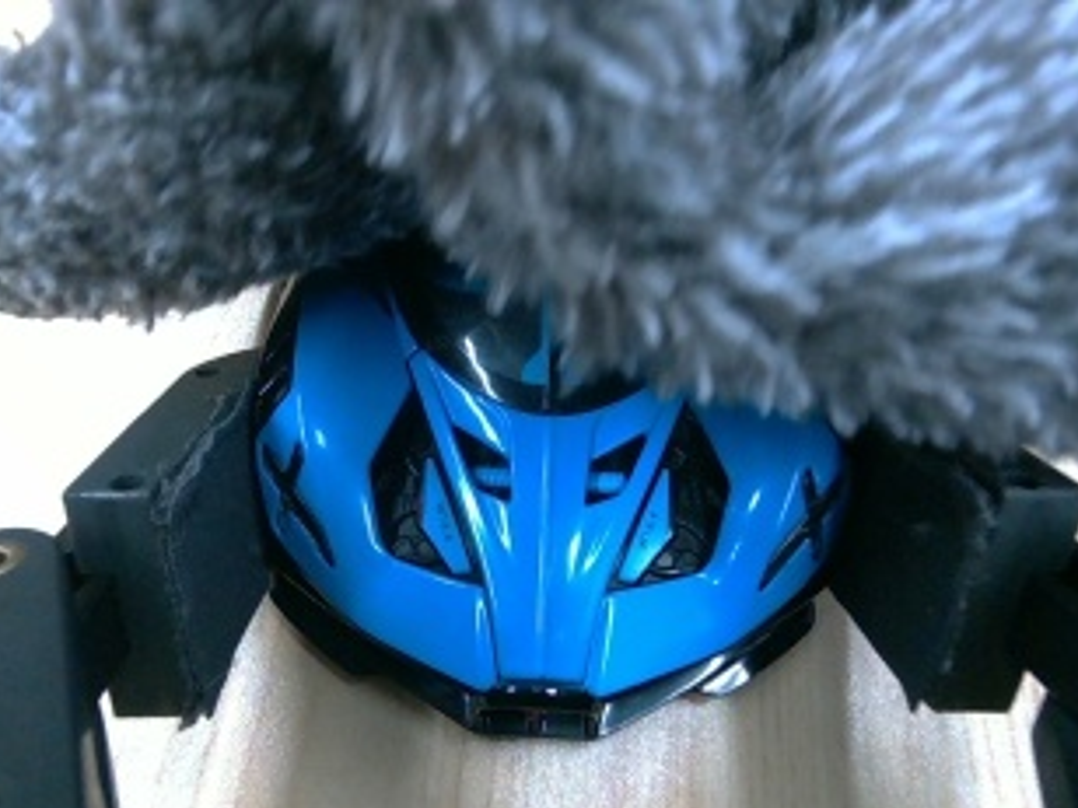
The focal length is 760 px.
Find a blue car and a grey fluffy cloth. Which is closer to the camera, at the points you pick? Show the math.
Blue car: pixel (551, 533), depth ≈ 7.2 cm
Grey fluffy cloth: pixel (974, 292), depth ≈ 5.2 cm
Depths: 5.2 < 7.2
Closer: grey fluffy cloth
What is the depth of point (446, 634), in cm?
7.2
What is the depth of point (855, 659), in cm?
9.5
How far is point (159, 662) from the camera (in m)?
0.063
